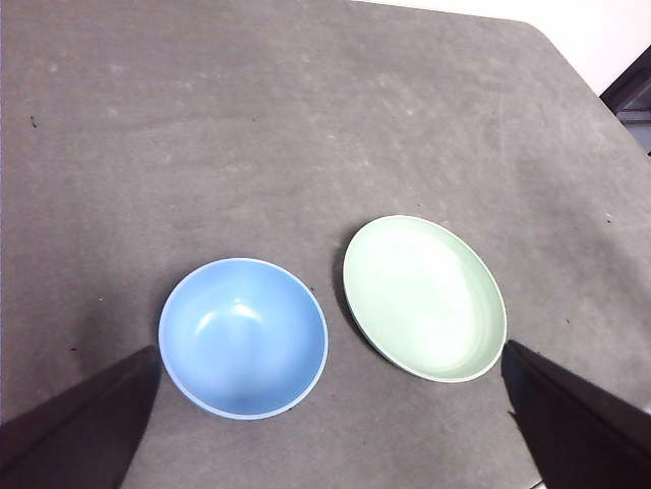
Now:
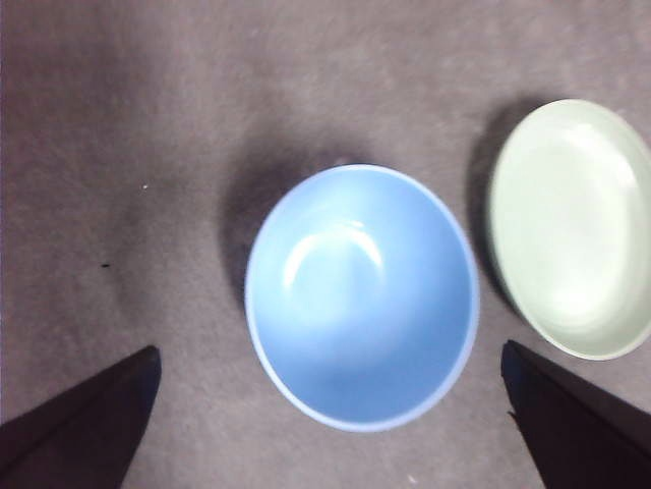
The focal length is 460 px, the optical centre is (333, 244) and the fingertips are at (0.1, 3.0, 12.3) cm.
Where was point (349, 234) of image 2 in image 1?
[237, 310]
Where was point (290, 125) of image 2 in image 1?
[199, 254]
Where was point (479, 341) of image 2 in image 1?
[361, 383]
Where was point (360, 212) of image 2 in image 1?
[242, 293]
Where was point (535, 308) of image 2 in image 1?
[404, 357]
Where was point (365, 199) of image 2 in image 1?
[246, 283]
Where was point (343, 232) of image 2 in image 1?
[233, 309]
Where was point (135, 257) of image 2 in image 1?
[93, 342]
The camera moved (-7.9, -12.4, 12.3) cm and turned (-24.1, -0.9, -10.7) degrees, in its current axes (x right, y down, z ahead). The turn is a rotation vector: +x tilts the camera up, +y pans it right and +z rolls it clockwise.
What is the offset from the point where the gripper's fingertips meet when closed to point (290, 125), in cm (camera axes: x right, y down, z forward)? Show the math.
In image 1: (199, 254)
Lens distortion: small
Corrected for the turn = (199, 254) rotated by (24.1, 0.9, 10.7) degrees = (214, 24)
Shift in y = 24 - 125 = -101 px
Pixels from centre = 24 - 244 = -220 px
Depth = (focal length * move down - pixels from centre * move ahead) / shift = (460 * (-12.4) - (-220) * 12.3) / (-101) = (-5704 - (-2706)) / (-101) = -2998 / (-101) = 29.7 cm
Right of the camera = (x - centre x) * depth / focal length = (290 - 333) * 29.7 / 460 = -2.8 cm
Down from the camera = (y - centre y) * depth / focal length = (125 - 244) * 29.7 / 460 = -7.7 cm
From the fingertips = (right, down, depth) - fingertips = (-2.8, -7.7, 29.7) - (0.1, 3.0, 12.3) = (-2.9, -10.7, 17.4) cm
Between the fingers? no
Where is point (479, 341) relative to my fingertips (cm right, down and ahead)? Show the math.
In image 1: (361, 383)
Lens distortion: small
Corrected for the turn = (361, 383) rotated by (24.1, 0.9, 10.7) degrees = (360, 190)
Shift in y = 190 - 341 = -151 px
Pixels from centre = 190 - 244 = -54 px
Depth = (focal length * move down - pixels from centre * move ahead) / shift = (460 * (-12.4) - (-54) * 12.3) / (-151) = (-5704 - (-664.2)) / (-151) = -5039.8 / (-151) = 33.4 cm
Right of the camera = (x - centre x) * depth / focal length = (479 - 333) * 33.4 / 460 = 10.6 cm
Down from the camera = (y - centre y) * depth / focal length = (341 - 244) * 33.4 / 460 = 7.0 cm
From the fingertips = (right, down, depth) - fingertips = (10.6, 7.0, 33.4) - (0.1, 3.0, 12.3) = (10.5, 4.0, 21.1) cm
Between the fingers? no
